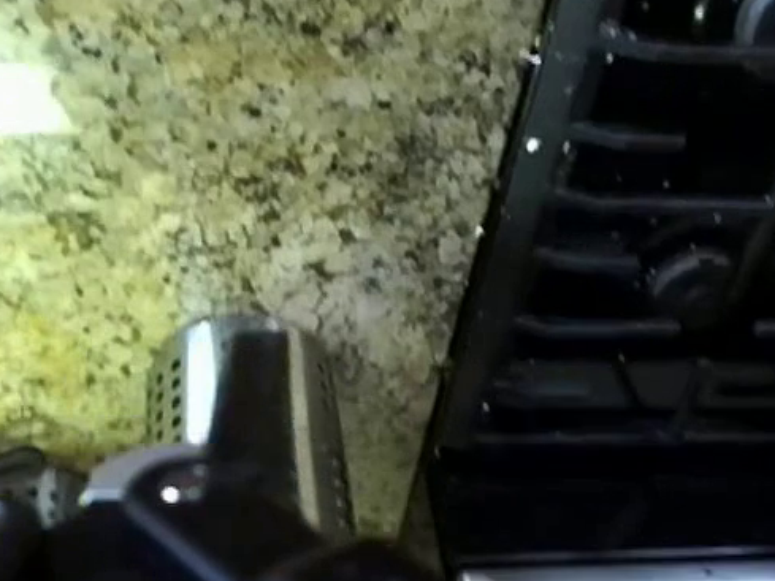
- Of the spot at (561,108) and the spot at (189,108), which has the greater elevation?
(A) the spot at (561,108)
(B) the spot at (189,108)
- A
